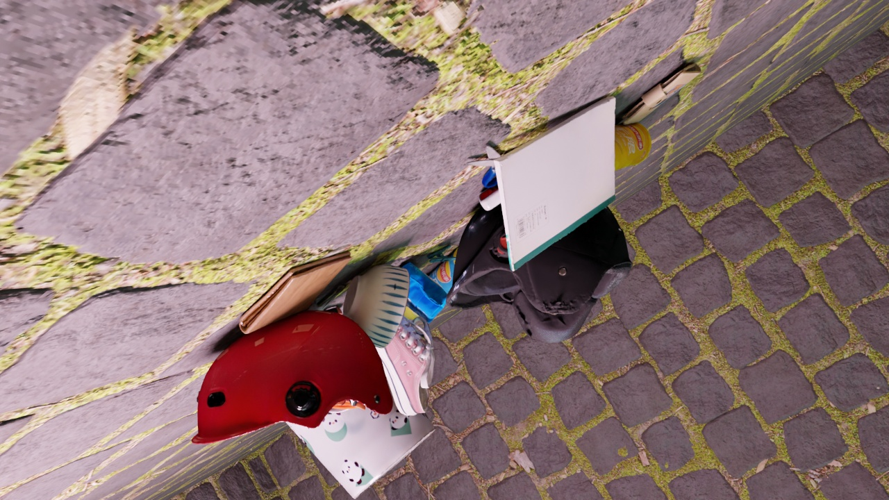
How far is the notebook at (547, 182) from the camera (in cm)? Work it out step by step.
Edges: (614, 98), (513, 268)
Real size ≈ 24.6 cm
Size in the image = √((614 - 513)² + (268 - 98)²) = 198 px
Focal length ≈ 640 px
Distance from the camera = focal length × real size / size in the image = 640 × 24.6 / 198 = 79.5 cm
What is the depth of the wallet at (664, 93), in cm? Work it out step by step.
Edges: (621, 124), (696, 63)
Real size ≈ 14.3 cm
Size in the image = √((696 - 621)² + (124 - 63)²) = 97 px
Distance from the camera = focal length × real size / size in the image = 640 × 14.3 / 97 = 94.4 cm
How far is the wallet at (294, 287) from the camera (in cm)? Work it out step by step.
Edges: (241, 331), (350, 252)
Real size ≈ 15.2 cm
Size in the image = √((350 - 241)² + (331 - 252)²) = 135 px
Distance from the camera = focal length × real size / size in the image = 640 × 15.2 / 135 = 72.1 cm
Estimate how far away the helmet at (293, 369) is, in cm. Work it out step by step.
Edges: (197, 398), (382, 362)
Real size ≈ 23.5 cm
Size in the image = √((382 - 197)² + (398 - 362)²) = 188 px
Distance from the camera = focal length × real size / size in the image = 640 × 23.5 / 188 = 80.0 cm
